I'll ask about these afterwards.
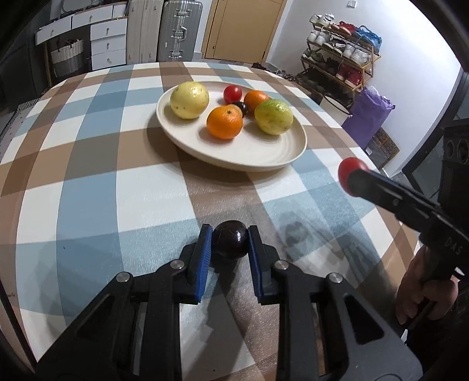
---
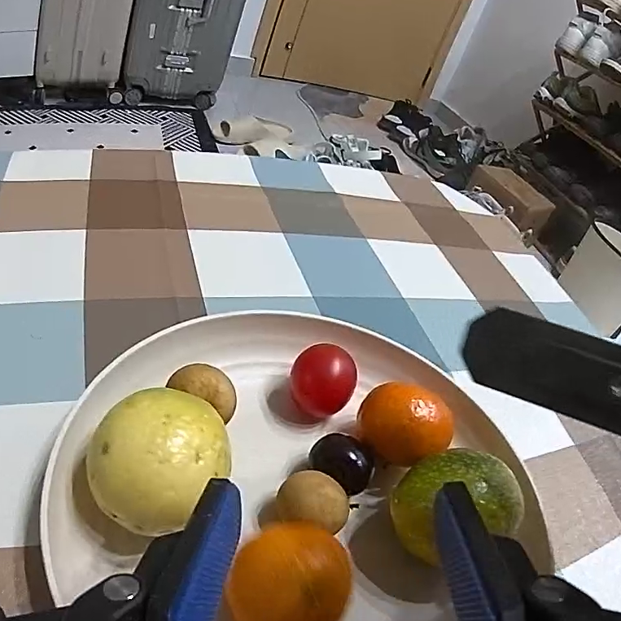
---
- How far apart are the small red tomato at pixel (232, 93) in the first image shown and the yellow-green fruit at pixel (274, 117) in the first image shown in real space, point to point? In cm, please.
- about 8.0 centimetres
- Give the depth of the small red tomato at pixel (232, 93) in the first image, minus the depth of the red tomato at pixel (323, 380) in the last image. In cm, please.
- 3.8 centimetres
